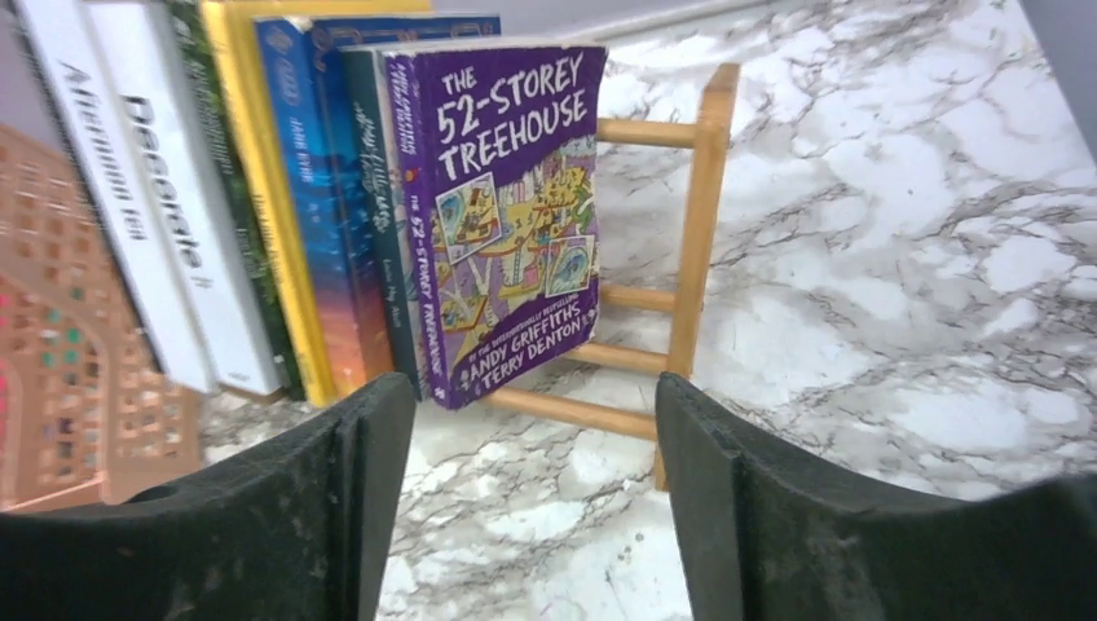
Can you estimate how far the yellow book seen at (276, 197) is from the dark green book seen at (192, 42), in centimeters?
7.4 centimeters

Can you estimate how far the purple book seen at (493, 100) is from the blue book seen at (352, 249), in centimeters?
10.4 centimeters

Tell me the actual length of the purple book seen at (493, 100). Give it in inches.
7.7 inches

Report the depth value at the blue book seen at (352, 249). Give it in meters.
0.290 meters

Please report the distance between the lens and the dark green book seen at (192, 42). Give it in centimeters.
24.6 centimeters

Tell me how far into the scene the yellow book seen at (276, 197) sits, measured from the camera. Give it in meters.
0.277 meters

